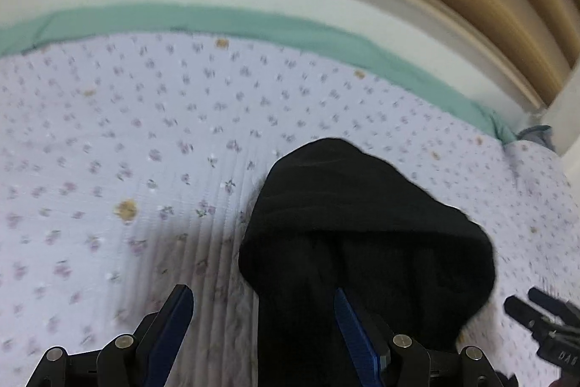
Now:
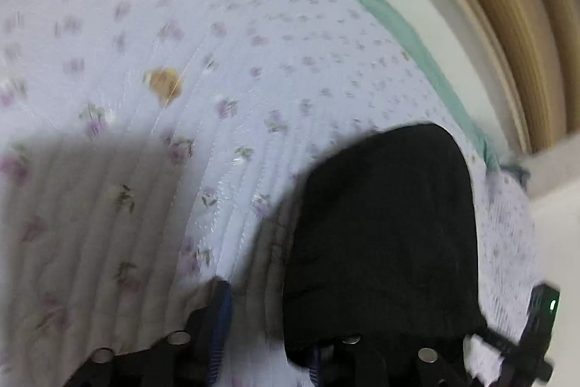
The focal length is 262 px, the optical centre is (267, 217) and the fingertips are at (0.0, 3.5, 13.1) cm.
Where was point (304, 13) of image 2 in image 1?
[241, 90]
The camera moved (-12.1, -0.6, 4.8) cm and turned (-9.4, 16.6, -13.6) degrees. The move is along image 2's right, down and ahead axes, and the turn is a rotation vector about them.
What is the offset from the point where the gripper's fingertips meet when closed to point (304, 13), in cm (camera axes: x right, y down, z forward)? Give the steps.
Match in image 1: (241, 90)
Lens distortion: too large to triangulate
Depth ≈ 20.0 cm
Right of the camera ≈ 3.8 cm
Down from the camera ≈ -20.3 cm
From the fingertips = (right, down, depth) - fingertips = (3.8, -20.3, 20.0) - (0.0, 3.5, 13.1) = (3.8, -23.8, 6.9) cm
Between the fingers? no
